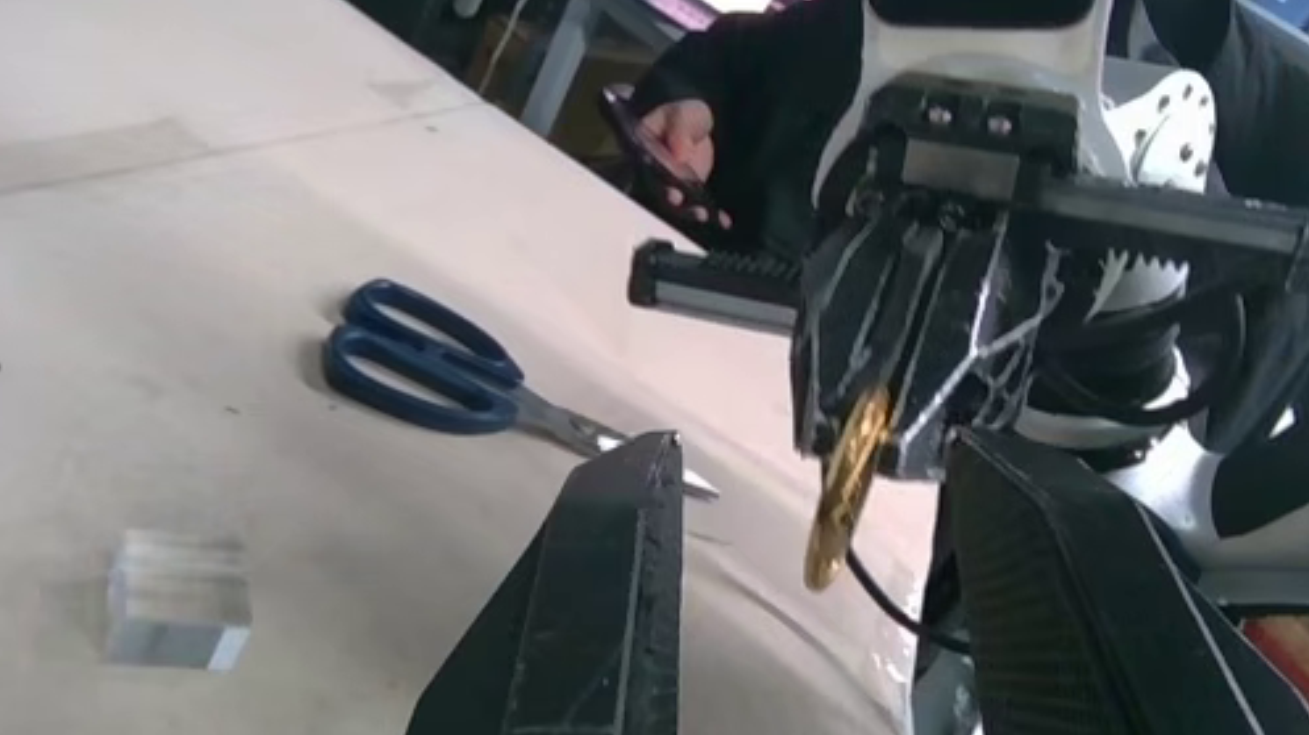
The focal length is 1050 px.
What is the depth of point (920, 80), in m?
0.182
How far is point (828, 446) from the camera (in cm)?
11.9
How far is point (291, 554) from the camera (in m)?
0.300
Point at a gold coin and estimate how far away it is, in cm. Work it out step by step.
Position in the image: (852, 467)
Endpoints: (810, 589), (878, 386)
Apparent size = sqrt((878 - 810)^2 + (589 - 386)^2) = 214 px
Real size ≈ 2.5 cm
Distance from the camera = focal length * real size / apparent size = 1050 * 2.5 / 214 = 12.3 cm
